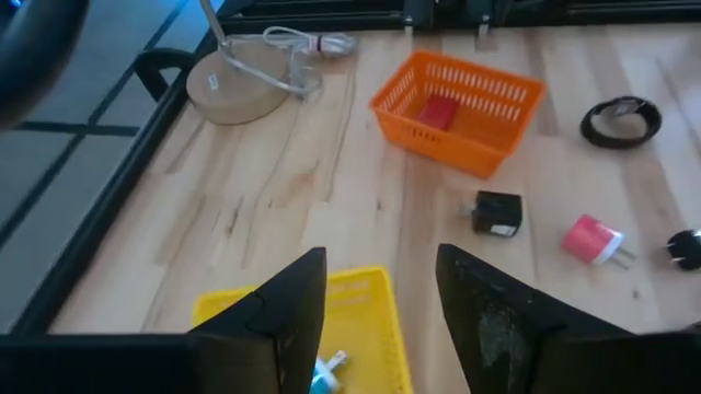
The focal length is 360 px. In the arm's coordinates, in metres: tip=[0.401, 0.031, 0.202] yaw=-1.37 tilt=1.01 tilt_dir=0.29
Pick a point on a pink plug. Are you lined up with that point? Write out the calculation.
Pink plug: at (593, 241)
Spot straight below the gripper: (403, 371)
Offset right in the image ≈ 0.165 m
Offset up in the image ≈ 0.101 m
Image right, in the arm's axes = (cos(yaw), sin(yaw)) = (cos(-1.37), sin(-1.37)) = (0.199, -0.980)
Image up, in the arm's axes = (-sin(yaw), cos(yaw)) = (0.980, 0.199)
Move = offset right * image right + offset up * image up = 0.165 * (0.199, -0.980) + 0.101 * (0.980, 0.199) = (0.132, -0.142) m
Goal = tip + move = (0.401, 0.031) + (0.132, -0.142) = (0.533, -0.111) m
Distance to move = sqrt(0.132^2 + (-0.142)^2) = 0.194 m
Lined up (within 0.02 m)? 0.194 >= 0.02, so no
